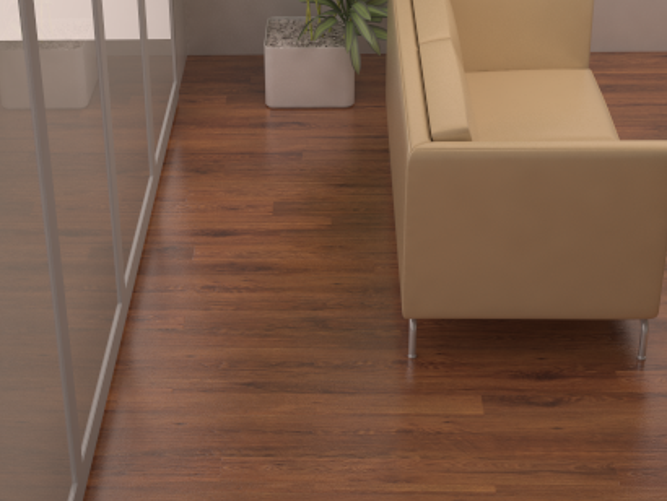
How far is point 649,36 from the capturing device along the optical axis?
7.45m

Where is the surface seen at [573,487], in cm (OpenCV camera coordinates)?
(72, 72, 440)

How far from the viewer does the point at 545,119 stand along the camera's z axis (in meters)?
5.73

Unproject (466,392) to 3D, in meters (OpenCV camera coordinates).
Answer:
(0.44, 0.47, 4.83)

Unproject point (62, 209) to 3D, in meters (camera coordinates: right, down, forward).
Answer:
(-0.76, -0.12, 3.99)

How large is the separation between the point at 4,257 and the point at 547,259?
83.4 inches

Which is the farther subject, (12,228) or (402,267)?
(402,267)

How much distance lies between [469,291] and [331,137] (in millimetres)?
1904

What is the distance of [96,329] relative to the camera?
4575 millimetres

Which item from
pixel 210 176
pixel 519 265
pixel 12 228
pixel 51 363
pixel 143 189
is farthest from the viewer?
pixel 210 176

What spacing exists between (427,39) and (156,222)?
1353mm

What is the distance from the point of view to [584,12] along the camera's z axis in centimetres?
616

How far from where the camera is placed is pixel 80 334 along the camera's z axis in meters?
4.28

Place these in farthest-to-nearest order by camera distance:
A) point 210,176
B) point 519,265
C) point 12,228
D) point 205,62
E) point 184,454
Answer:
point 205,62 → point 210,176 → point 519,265 → point 184,454 → point 12,228

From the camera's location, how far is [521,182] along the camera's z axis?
467 centimetres

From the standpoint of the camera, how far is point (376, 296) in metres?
5.37

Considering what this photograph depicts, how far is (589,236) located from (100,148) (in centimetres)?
162

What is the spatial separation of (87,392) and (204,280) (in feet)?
3.78

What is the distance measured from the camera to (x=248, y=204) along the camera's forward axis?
19.7ft

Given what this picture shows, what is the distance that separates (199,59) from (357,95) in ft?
3.09

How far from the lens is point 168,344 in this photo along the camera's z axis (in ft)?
16.7

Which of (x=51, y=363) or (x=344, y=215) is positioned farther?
(x=344, y=215)
